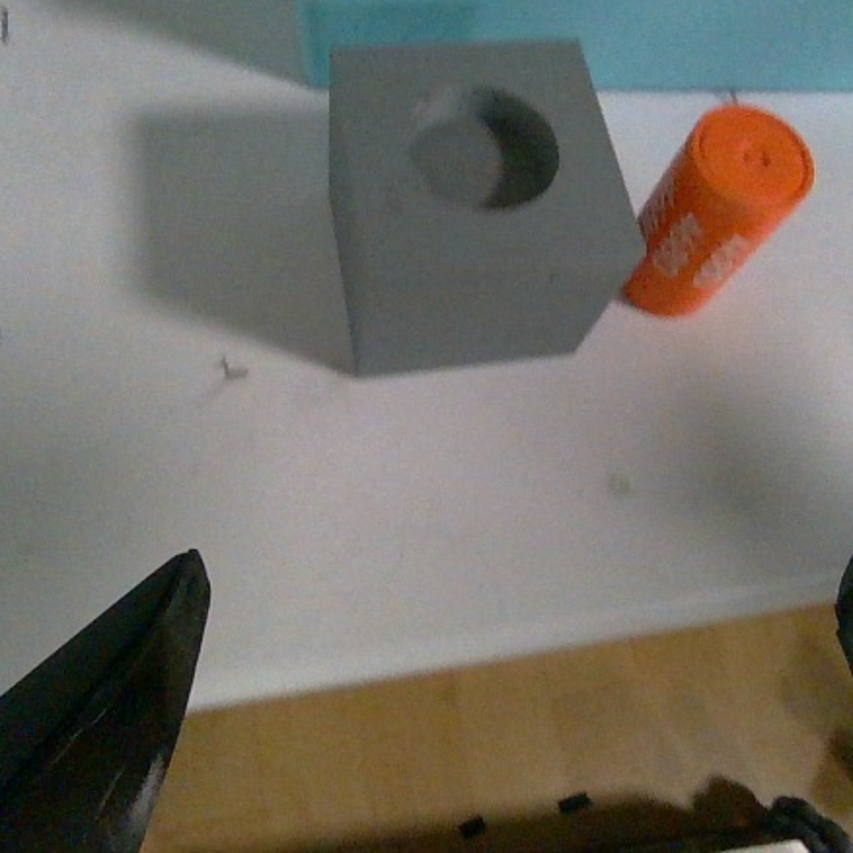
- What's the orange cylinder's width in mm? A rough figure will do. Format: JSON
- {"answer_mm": 42}
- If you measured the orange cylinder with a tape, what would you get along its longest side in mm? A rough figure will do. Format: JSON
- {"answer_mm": 87}
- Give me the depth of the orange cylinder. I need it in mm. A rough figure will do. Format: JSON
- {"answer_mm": 263}
